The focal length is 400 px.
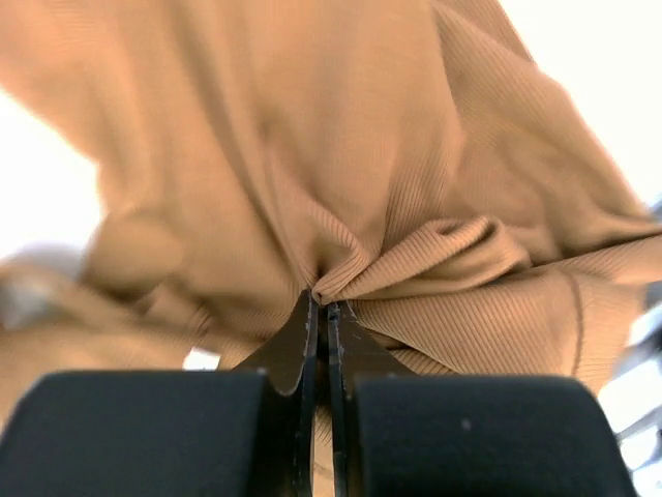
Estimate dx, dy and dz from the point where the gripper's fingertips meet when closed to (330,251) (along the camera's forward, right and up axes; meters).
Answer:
(-0.007, 0.001, 0.020)

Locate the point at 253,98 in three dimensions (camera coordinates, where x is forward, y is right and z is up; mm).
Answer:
(143, -28, 55)

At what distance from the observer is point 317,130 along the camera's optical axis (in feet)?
0.466

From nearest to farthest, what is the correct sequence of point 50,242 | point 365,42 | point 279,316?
1. point 365,42
2. point 279,316
3. point 50,242

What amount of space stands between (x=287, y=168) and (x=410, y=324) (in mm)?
71

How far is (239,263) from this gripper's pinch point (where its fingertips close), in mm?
37

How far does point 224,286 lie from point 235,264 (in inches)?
0.41

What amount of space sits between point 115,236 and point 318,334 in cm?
10.5

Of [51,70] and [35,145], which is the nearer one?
[51,70]

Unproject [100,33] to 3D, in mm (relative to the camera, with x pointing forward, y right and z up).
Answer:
(140, -82, 77)

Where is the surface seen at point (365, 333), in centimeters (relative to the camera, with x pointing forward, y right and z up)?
(10.2, 0.8, -2.1)

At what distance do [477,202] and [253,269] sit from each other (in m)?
0.087

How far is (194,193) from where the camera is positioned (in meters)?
0.151

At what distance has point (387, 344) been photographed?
145 mm

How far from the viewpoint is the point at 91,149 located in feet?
0.497

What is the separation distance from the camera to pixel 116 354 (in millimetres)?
161

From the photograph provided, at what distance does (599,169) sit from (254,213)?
126mm

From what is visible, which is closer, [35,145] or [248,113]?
[248,113]

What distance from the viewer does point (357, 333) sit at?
0.334 feet

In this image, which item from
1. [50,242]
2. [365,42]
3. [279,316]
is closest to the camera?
[365,42]

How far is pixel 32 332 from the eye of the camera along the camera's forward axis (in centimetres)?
16.9

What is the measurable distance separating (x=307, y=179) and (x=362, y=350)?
0.074 m

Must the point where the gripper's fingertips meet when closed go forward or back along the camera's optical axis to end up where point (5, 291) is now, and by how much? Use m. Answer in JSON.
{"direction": "forward", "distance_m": 0.022}

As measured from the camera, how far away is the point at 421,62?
13.6 cm

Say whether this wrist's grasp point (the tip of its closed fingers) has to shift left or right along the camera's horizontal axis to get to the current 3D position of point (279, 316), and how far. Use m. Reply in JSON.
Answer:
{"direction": "left", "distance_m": 0.018}

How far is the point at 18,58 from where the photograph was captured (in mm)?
143

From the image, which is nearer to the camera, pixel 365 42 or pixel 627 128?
pixel 365 42
